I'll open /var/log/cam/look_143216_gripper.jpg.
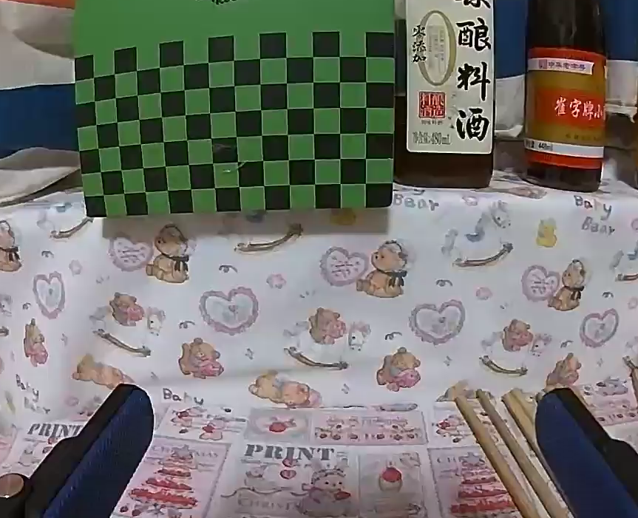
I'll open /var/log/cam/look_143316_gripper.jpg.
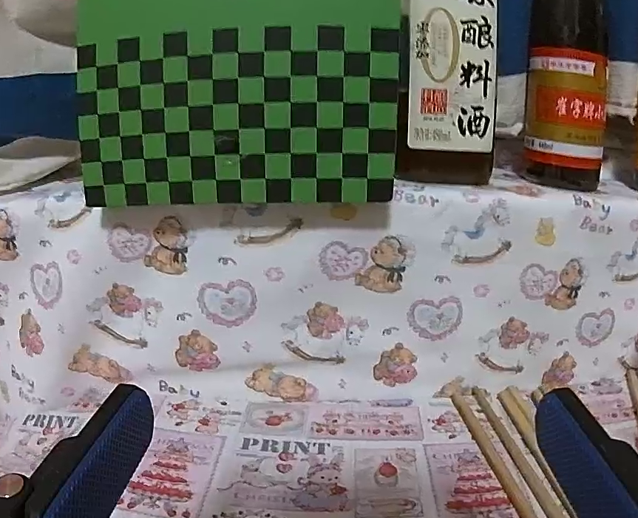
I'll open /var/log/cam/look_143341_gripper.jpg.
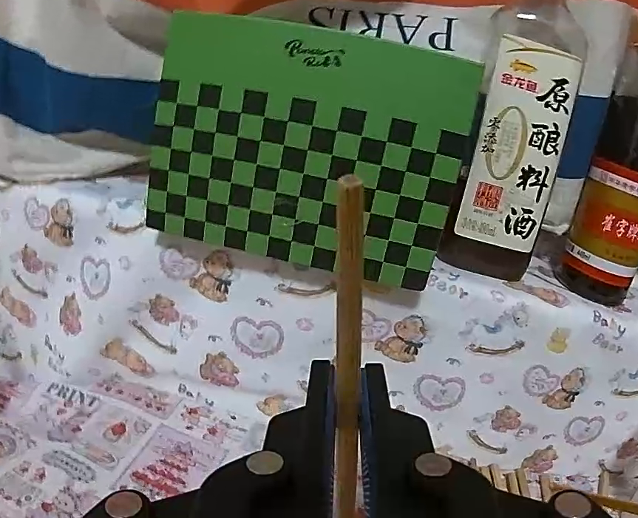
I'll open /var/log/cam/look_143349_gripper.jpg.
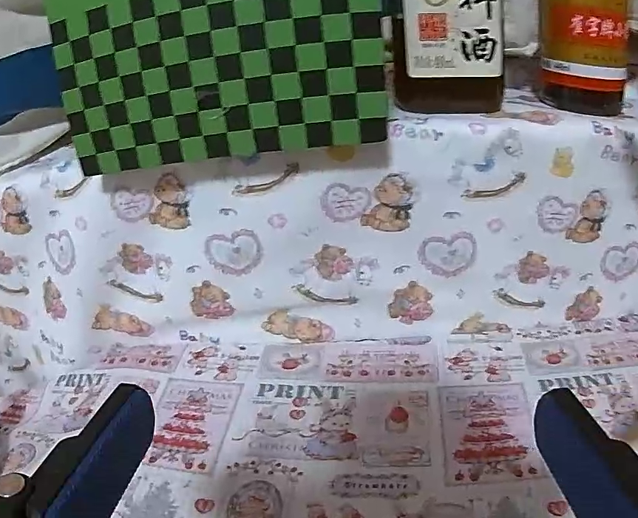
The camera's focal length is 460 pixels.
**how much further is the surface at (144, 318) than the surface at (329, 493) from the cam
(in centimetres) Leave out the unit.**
10.5

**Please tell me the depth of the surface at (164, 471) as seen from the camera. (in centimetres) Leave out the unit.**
22.3

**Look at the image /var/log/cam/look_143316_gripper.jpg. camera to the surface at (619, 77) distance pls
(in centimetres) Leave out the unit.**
29.1

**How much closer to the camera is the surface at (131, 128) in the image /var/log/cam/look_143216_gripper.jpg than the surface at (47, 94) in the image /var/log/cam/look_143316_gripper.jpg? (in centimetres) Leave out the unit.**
5.2

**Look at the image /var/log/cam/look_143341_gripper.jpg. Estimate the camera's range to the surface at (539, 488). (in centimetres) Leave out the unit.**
29.9

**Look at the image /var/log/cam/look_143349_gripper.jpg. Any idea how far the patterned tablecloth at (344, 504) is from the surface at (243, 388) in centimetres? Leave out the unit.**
10.8

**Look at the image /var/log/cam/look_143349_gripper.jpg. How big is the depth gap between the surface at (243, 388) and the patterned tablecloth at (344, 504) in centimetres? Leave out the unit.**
8.1

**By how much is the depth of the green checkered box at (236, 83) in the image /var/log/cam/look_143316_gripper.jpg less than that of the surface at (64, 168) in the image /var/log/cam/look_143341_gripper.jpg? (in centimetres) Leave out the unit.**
10.3

